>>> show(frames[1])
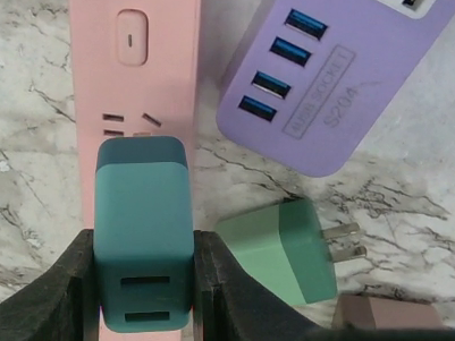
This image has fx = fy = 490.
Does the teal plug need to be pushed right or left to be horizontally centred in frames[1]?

Right

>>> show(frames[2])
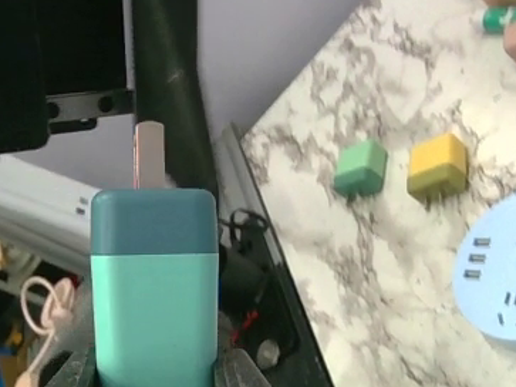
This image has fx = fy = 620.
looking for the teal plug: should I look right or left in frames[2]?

Right

